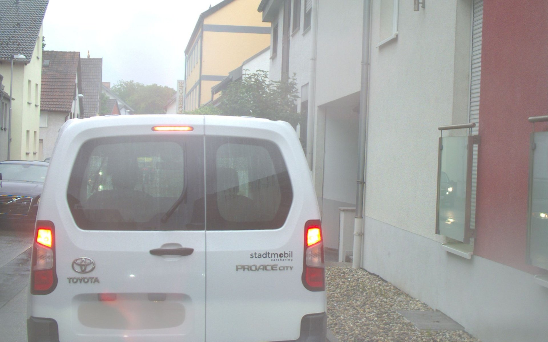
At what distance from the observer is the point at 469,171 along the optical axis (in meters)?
9.40

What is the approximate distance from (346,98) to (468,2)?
7.56 metres

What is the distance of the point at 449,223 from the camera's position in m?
9.47

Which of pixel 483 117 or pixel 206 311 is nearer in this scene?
pixel 206 311

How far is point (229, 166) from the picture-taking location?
5.57 m

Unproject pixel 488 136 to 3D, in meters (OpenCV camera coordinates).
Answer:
(1.87, -0.27, 8.47)

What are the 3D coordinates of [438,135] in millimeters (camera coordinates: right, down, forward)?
(1748, -331, 10293)

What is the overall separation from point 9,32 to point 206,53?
39.5ft

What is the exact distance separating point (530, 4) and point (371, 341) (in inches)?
122

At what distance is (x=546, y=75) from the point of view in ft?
23.4

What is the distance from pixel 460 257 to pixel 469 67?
6.00 feet

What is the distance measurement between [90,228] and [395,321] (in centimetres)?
457

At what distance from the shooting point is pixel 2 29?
5494 centimetres

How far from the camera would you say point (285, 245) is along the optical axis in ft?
18.3

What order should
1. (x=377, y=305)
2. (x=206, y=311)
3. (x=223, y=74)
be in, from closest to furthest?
(x=206, y=311), (x=377, y=305), (x=223, y=74)

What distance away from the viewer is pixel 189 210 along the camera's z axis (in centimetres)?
552

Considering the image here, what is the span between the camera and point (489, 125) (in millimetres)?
8450

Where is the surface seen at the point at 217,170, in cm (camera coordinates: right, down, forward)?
(-32, 2, 562)

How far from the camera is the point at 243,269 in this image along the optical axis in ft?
18.1

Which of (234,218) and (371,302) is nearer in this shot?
(234,218)

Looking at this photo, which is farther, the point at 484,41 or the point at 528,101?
the point at 484,41

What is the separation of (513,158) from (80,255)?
12.6 ft

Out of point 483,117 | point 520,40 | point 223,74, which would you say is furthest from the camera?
point 223,74
